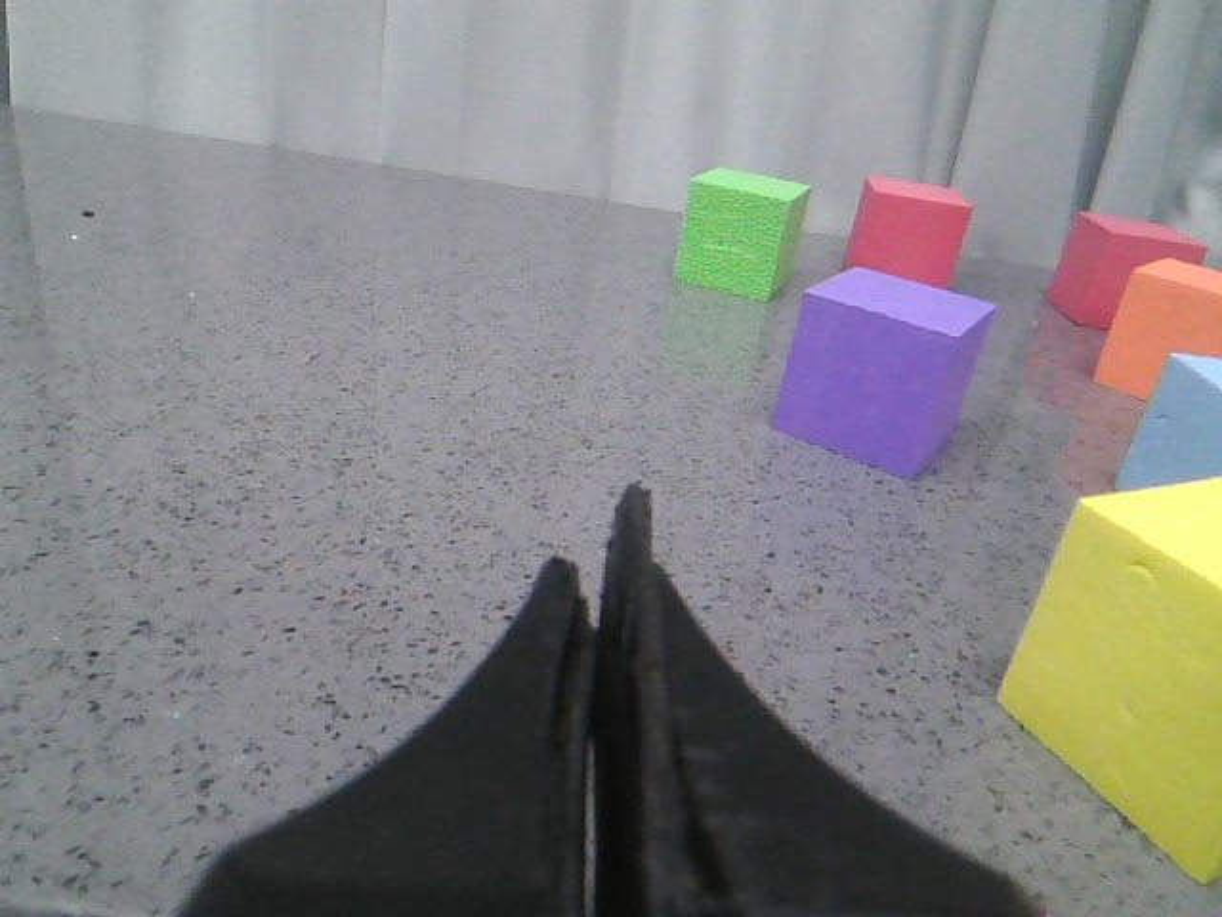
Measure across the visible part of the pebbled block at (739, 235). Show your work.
Physical size ≈ 7.0 cm
Edges: (727, 290), (753, 174)
Size in the image = √((753 - 727)² + (290 - 174)²) = 119 px
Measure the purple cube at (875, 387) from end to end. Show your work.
Physical size ≈ 7.6 cm
Edges: (856, 457), (905, 280)
Size in the image = √((905 - 856)² + (457 - 280)²) = 184 px
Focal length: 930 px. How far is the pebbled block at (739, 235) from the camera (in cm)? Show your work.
Distance from the camera = focal length × physical size / size in the image = 930 × 7.0 / 119 = 54.7 cm
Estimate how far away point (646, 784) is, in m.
0.08
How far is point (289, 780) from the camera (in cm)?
19.1
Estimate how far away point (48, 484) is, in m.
0.28
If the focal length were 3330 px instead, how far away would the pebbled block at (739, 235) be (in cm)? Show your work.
Distance from the camera = focal length × physical size / size in the image = 3330 × 7.0 / 119 = 195.9 cm
